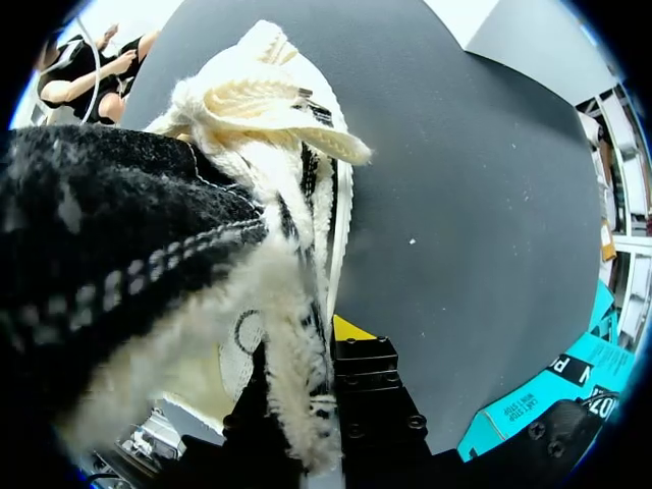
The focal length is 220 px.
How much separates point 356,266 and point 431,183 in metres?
0.073

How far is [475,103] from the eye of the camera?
0.393 ft

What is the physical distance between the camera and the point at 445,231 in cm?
12.6

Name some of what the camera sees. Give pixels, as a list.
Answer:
- laces (274, 104)

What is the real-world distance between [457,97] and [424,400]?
0.832ft

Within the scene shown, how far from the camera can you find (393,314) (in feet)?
0.426

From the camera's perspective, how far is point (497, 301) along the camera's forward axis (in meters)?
0.127

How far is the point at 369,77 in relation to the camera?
0.401 feet

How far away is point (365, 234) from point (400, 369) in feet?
0.337

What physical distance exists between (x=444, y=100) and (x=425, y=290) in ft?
0.473

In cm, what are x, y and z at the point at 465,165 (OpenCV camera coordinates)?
(9.8, -5.5, 12.4)

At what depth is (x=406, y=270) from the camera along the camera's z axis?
0.421 ft

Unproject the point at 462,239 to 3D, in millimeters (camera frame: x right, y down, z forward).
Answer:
(92, -1, 126)

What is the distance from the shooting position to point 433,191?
126mm

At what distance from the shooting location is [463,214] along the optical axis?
0.125m
